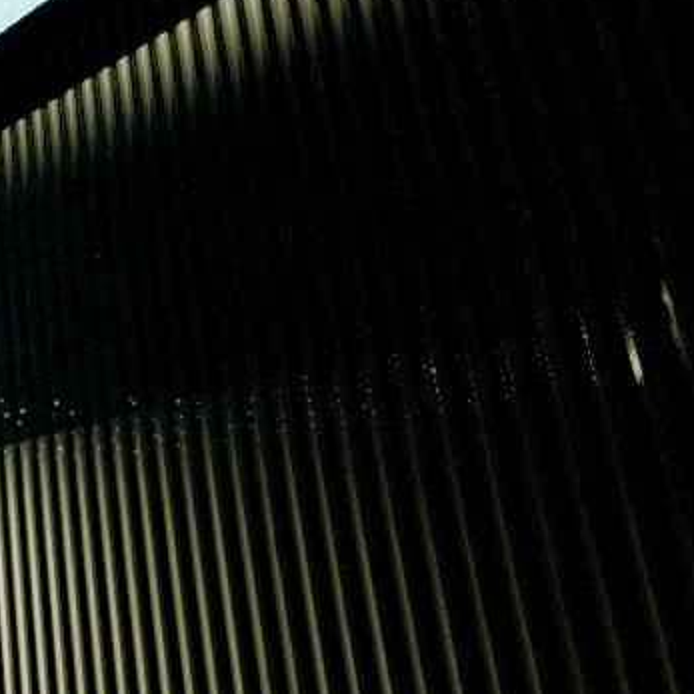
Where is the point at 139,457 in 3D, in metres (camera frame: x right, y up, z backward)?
(-0.63, -0.33, -1.86)

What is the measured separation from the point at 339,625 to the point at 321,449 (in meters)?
0.43

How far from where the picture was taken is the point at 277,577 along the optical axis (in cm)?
163

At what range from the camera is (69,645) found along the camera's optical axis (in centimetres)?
188

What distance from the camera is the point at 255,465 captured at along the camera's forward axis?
5.57 ft

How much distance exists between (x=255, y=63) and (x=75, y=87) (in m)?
0.74

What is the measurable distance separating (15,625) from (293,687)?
1.04 meters

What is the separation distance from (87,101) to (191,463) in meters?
1.30

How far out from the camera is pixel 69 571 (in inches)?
75.3

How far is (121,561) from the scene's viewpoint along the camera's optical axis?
1.84 metres

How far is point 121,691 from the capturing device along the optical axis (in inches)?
70.1

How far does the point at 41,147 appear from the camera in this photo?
2.19 meters

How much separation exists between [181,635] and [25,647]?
650 mm

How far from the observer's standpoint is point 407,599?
4.91ft

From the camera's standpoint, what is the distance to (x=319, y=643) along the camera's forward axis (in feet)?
5.14

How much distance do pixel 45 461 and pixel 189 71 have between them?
133 centimetres

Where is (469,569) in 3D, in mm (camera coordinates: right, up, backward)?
(264, -499, -1453)

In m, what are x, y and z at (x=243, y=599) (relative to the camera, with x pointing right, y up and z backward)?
(-0.28, -0.67, -1.66)
